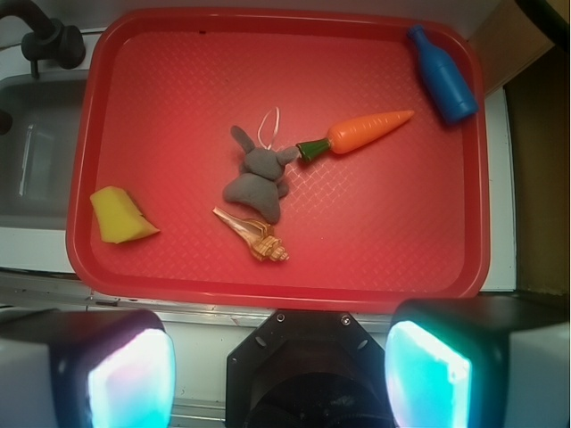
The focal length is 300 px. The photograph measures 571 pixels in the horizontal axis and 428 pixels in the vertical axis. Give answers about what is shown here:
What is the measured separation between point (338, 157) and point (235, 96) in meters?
0.127

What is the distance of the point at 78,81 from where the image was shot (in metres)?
0.321

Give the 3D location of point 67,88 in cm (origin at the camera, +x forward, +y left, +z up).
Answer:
(32.1, 23.6, 15.0)

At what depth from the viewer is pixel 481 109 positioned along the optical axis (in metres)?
0.286

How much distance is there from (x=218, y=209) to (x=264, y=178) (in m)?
0.060

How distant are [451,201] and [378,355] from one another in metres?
0.170

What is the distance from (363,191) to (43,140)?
35.8 centimetres

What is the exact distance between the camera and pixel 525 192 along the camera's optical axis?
0.931 ft

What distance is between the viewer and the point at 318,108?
0.309m

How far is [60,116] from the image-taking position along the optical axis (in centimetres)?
31.8

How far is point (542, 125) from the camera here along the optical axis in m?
0.262

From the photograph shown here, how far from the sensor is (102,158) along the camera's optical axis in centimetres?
30.8

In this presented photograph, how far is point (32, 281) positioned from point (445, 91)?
1.554 ft

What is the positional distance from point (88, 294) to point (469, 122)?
43.3 cm

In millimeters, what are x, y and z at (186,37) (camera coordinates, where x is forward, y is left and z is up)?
(320, 95, 204)

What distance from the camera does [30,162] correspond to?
0.313 meters

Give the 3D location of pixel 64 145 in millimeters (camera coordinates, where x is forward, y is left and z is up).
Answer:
(314, 230, 81)

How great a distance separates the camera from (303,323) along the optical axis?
27.6cm
